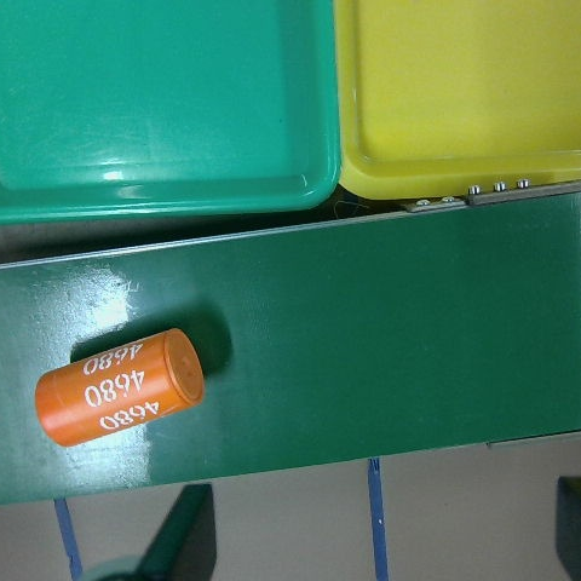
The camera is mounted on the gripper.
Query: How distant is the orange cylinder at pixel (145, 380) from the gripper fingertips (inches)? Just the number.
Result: 7.5
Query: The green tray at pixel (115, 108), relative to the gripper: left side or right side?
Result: left
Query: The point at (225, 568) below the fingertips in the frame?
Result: yes
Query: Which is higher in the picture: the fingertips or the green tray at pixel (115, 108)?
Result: the green tray at pixel (115, 108)
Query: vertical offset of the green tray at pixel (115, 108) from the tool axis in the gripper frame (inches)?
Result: 6.0 up
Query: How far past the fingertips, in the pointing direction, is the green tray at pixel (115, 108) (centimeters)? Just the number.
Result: 22.5
